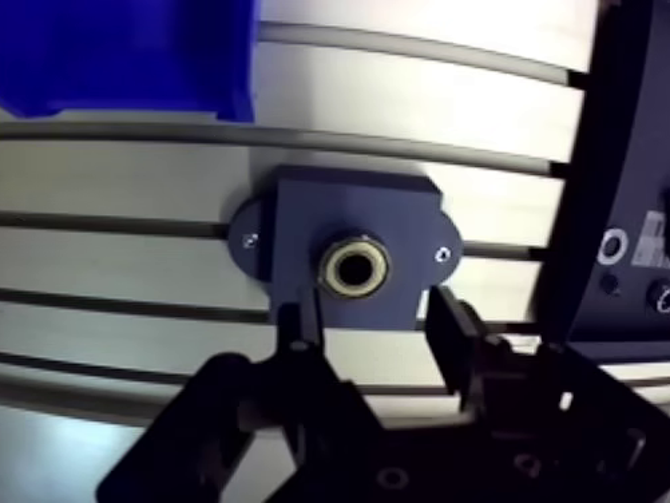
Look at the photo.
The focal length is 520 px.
Question: Estimate how far the point at [187, 347] lies from the point at [134, 415] in the physical scene.
Answer: 65 mm.

Question: Tell me how far into the scene the point at [321, 266] sits, measured from the camera.
Answer: 233 mm.

Question: Quick one: depth of the point at [42, 260]?
Answer: 251 mm.

Question: i need the depth for the point at [134, 415]
Answer: 295 mm.

